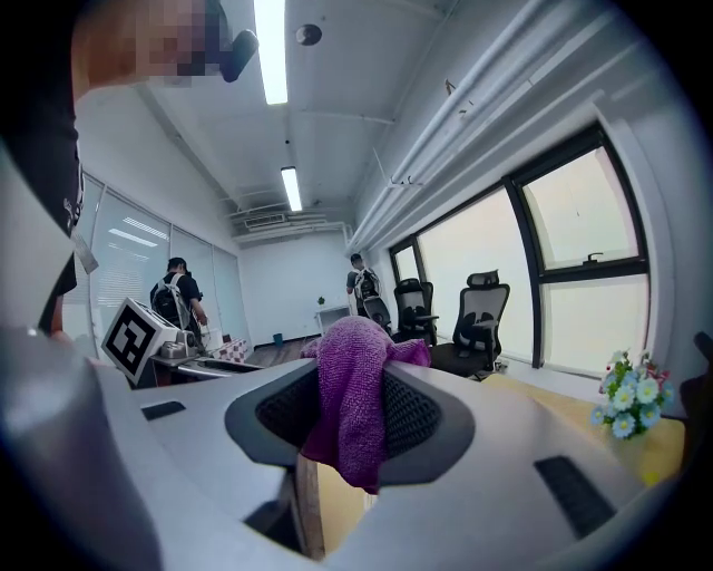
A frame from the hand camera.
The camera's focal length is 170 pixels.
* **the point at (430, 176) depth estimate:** 1.4 m.
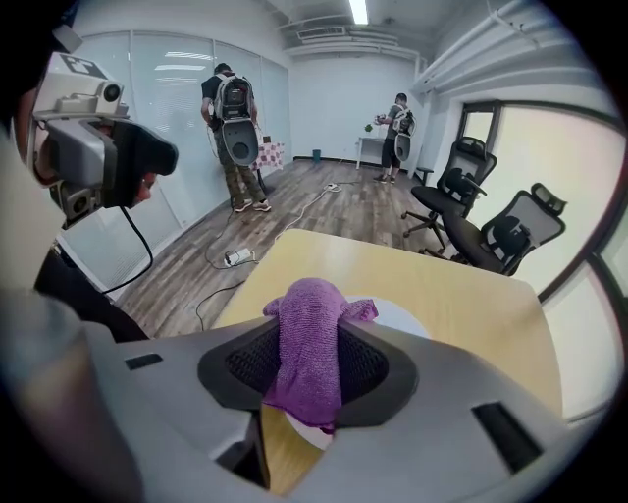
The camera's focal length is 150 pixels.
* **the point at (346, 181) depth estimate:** 2.6 m.
